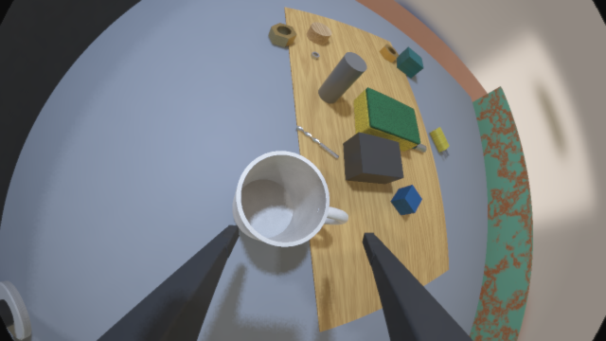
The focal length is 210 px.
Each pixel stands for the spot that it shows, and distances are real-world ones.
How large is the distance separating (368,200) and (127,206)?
0.983 feet

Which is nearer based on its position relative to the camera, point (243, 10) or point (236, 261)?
point (236, 261)

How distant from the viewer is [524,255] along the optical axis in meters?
0.291

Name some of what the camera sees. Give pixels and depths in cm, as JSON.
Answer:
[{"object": "sponge", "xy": [386, 118], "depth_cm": 27.6}, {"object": "mug", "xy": [283, 200], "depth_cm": 22.8}, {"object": "cube", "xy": [406, 200], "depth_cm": 26.3}, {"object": "cylinder", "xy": [342, 78], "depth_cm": 24.4}, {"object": "nut", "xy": [314, 55], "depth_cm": 31.6}, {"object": "block", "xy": [372, 159], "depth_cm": 24.5}]

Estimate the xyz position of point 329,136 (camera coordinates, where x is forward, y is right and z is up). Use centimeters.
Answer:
(27.9, 3.5, 4.5)

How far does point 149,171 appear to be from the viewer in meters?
0.186

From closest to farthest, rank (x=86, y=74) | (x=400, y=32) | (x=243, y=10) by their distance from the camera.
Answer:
1. (x=86, y=74)
2. (x=243, y=10)
3. (x=400, y=32)

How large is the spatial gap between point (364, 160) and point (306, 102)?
0.115 m

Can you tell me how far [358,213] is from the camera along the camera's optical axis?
0.263 metres

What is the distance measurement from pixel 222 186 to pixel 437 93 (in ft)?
1.878

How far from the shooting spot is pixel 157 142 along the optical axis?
0.197 meters

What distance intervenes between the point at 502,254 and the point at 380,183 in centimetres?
50.1

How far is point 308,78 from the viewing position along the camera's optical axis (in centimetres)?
29.6

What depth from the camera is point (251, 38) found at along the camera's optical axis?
0.933 feet

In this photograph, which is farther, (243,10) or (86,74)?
(243,10)

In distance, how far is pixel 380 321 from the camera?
234 millimetres

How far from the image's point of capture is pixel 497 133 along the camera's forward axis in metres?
0.495

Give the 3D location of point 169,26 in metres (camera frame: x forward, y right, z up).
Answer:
(0.237, -0.222, 0.239)
